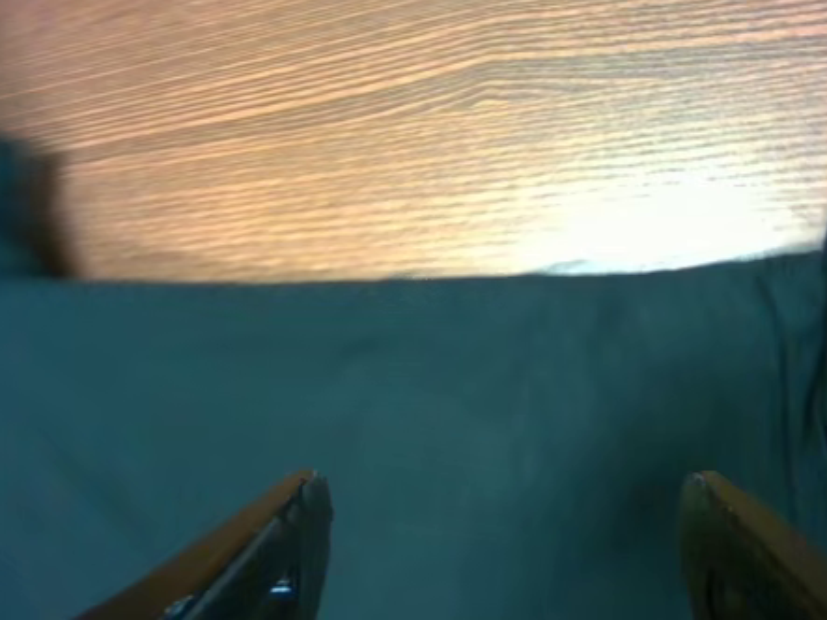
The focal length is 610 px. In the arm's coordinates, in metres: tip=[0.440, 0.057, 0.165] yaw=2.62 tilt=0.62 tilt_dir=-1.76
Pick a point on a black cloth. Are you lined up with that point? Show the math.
Black cloth: at (504, 408)
Going straight down, the gripper lands at: (595, 422)
Offset right in the image ≈ -0.040 m
Offset up in the image ≈ 0.006 m
Image right, in the arm's axes = (cos(yaw), sin(yaw)) = (cos(2.62), sin(2.62)) = (-0.867, 0.498)
Image up, in the arm's axes = (-sin(yaw), cos(yaw)) = (-0.498, -0.867)
Move = offset right * image right + offset up * image up = -0.040 * (-0.867, 0.498) + 0.006 * (-0.498, -0.867) = (0.032, -0.025) m
New position = tip + move = (0.440, 0.057) + (0.032, -0.025) = (0.472, 0.032) m
Length of the move = sqrt(0.032^2 + (-0.025)^2) = 0.041 m
Lined up (within 0.02 m)? 0.041 >= 0.02, so no
